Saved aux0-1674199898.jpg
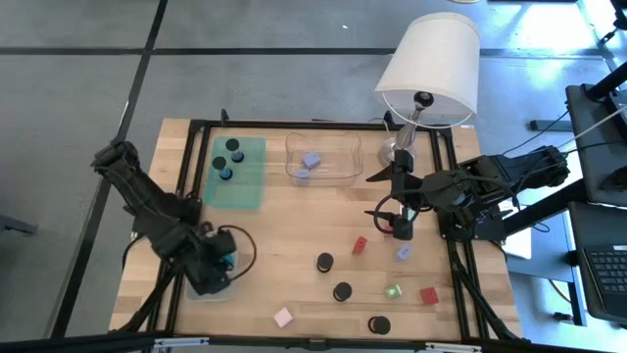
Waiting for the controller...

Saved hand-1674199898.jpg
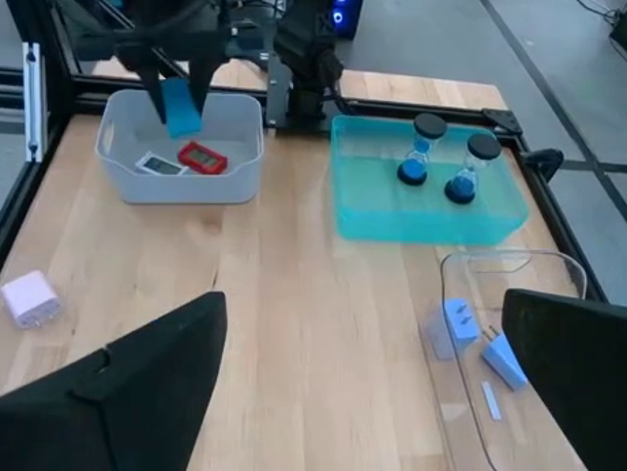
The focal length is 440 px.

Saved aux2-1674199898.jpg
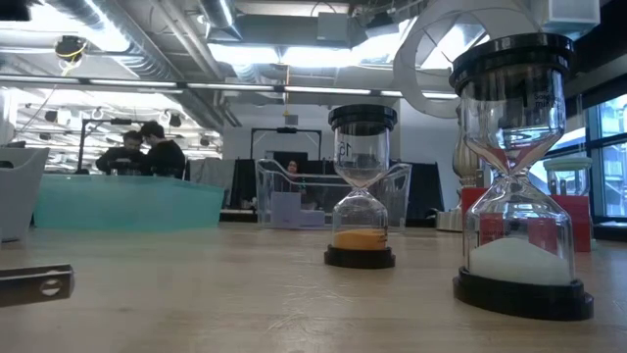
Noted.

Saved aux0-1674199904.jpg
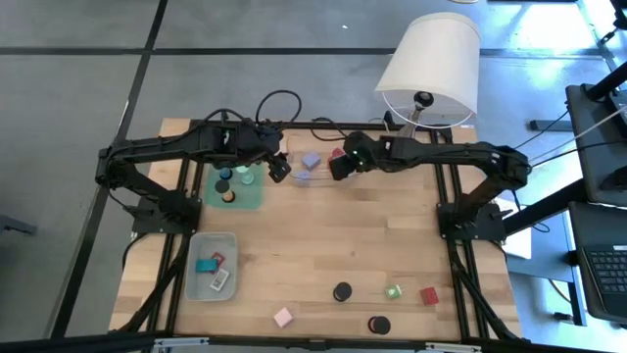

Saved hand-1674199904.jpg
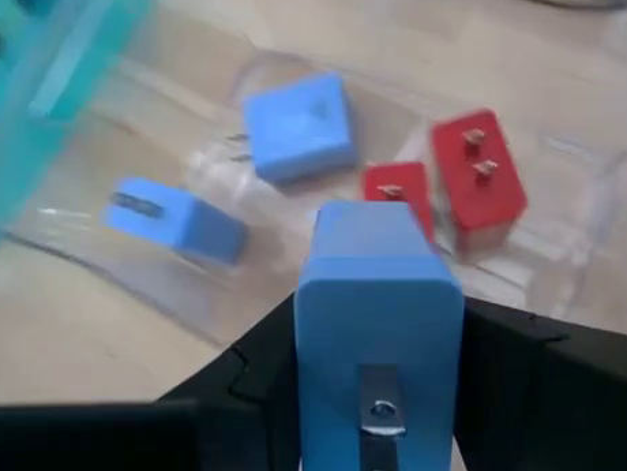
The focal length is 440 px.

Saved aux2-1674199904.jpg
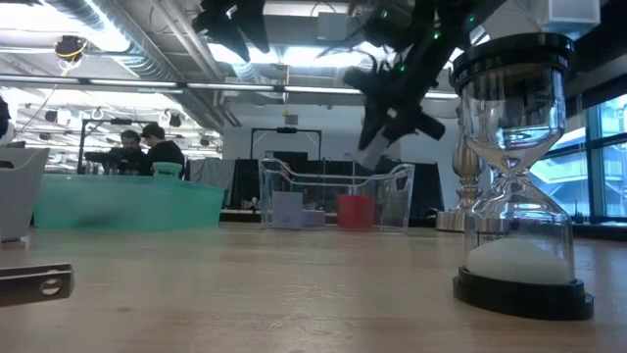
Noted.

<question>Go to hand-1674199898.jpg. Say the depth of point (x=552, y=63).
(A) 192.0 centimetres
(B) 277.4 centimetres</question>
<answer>B</answer>
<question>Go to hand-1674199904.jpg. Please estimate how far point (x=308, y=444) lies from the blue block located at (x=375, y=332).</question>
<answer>2.4 centimetres</answer>
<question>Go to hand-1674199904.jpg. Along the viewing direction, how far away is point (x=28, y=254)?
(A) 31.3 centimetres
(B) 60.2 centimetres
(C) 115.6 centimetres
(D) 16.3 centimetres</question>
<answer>A</answer>
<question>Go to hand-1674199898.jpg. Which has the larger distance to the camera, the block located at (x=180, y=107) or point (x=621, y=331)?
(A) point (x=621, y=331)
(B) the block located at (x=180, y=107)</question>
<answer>B</answer>
